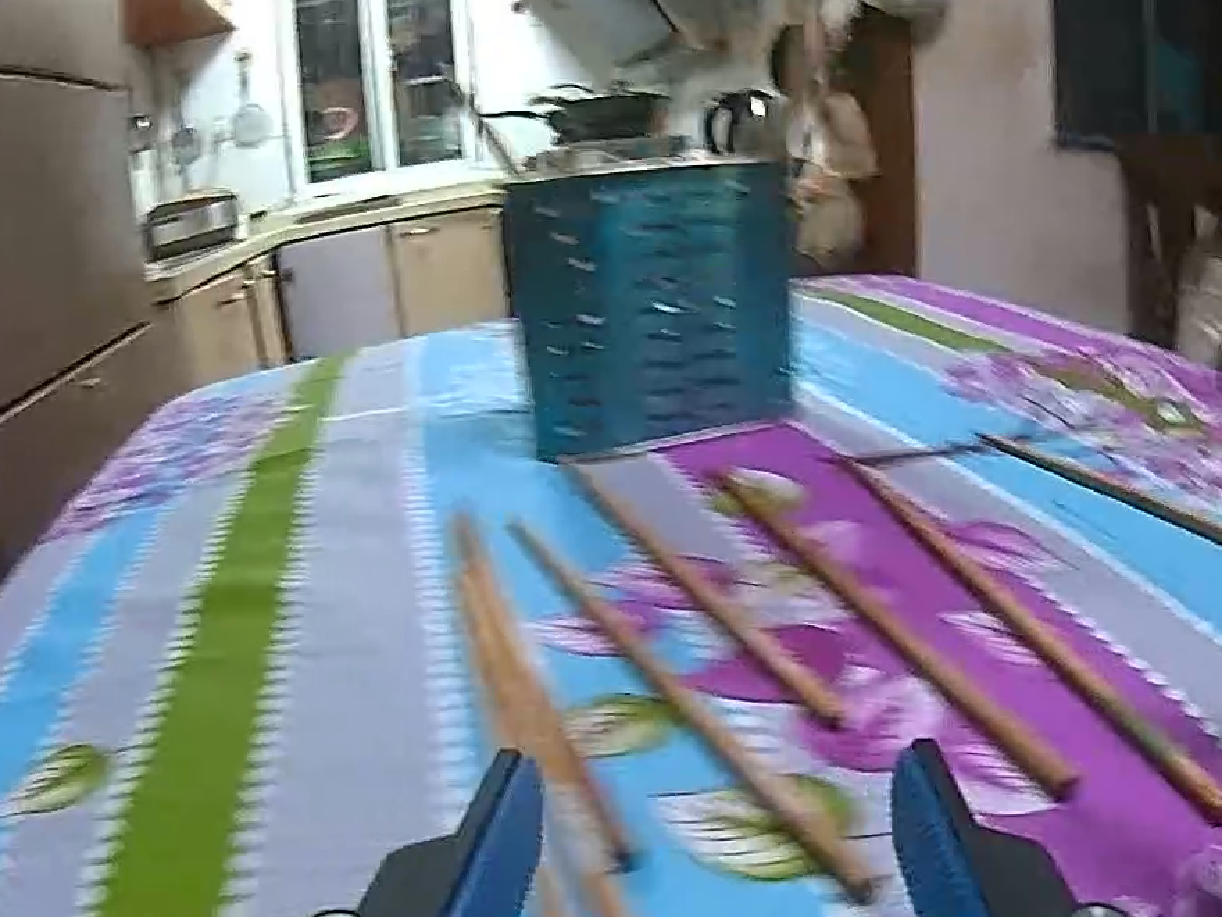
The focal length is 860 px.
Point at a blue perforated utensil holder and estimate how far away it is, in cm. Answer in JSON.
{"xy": [649, 311], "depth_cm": 38.1}
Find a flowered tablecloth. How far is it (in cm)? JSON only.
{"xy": [232, 642], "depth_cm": 27.4}
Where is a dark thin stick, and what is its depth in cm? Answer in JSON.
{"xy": [1203, 527], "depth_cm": 29.9}
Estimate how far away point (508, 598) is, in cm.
29.3
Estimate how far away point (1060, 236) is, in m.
1.606
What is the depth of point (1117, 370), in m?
0.497
